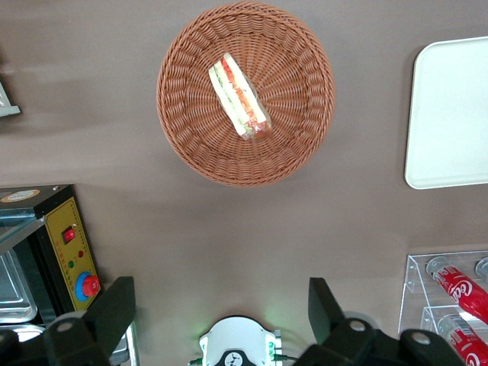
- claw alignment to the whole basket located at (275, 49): 64 mm to the right, 224 mm up
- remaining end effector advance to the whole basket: 372 mm
